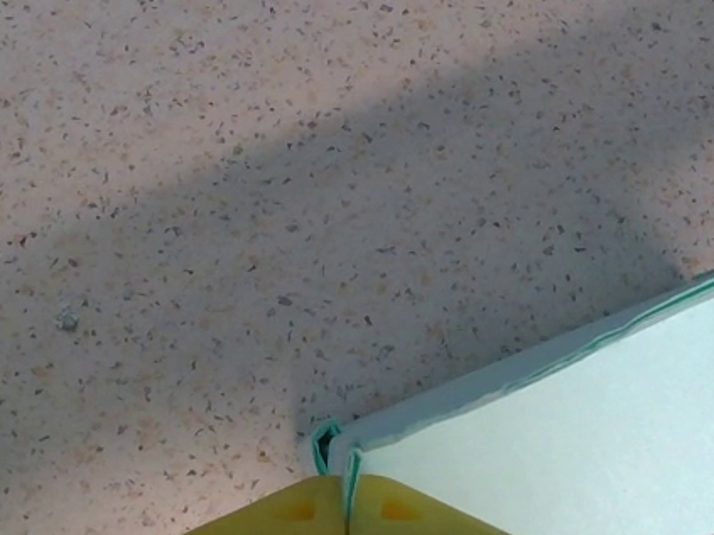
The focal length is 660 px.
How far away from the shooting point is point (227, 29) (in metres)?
0.249

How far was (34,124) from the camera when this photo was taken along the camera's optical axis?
0.758 ft

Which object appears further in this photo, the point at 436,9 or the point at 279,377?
the point at 436,9

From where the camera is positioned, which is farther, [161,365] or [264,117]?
[264,117]

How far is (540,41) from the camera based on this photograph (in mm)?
264

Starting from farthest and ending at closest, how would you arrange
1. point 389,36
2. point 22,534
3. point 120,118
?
point 389,36 → point 120,118 → point 22,534

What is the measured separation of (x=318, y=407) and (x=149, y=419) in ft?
0.180

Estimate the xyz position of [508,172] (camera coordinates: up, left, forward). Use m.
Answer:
(0.035, -0.057, 0.248)

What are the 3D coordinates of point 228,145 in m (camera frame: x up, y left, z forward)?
(0.044, 0.047, 0.237)

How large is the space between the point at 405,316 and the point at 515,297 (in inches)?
1.59

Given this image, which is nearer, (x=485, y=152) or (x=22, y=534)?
(x=22, y=534)

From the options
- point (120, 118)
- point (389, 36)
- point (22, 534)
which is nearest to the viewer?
point (22, 534)

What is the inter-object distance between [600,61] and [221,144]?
6.02 inches

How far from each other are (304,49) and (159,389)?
0.136 meters

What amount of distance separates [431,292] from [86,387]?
12.0cm

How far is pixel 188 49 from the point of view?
0.245m

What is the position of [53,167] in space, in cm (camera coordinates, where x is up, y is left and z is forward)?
(3.5, 10.7, 22.8)

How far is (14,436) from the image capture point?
0.205 m

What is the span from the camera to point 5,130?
22.9cm

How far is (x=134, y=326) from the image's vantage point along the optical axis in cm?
21.8

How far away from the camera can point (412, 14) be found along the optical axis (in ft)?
0.852

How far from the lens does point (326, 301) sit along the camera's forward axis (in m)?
0.227
